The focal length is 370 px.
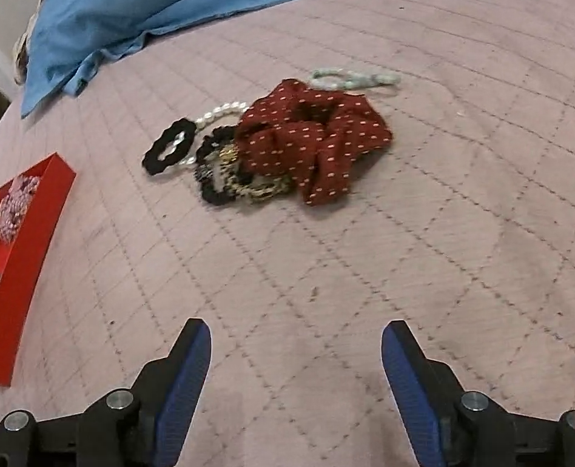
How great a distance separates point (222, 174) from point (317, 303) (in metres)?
0.107

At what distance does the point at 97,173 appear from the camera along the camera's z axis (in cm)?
33.1

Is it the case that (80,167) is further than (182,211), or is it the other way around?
(80,167)

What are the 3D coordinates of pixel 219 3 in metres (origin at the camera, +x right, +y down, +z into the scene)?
(-0.097, -0.323, 0.447)

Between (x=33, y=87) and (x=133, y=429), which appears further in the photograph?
(x=33, y=87)

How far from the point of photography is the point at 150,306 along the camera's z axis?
212 mm

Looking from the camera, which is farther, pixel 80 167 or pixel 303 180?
pixel 80 167

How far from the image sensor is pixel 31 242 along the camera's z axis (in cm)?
27.8

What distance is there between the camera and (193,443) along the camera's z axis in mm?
152

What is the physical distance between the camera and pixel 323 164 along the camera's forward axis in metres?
0.188

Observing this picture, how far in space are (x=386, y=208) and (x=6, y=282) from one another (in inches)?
11.62

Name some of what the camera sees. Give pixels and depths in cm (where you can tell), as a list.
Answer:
- pale green bracelet [356,77]
- red dotted scrunchie [313,138]: 19.7 cm
- pink quilt [514,235]: 15.2 cm
- black ring [168,147]
- pearl bracelet [219,112]

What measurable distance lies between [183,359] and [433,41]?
0.282m

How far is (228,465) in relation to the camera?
141 millimetres

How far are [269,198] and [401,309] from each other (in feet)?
0.346

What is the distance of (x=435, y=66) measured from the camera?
234 millimetres

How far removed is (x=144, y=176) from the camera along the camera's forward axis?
293 mm

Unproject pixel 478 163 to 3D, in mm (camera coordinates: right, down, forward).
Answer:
(104, -38, 180)
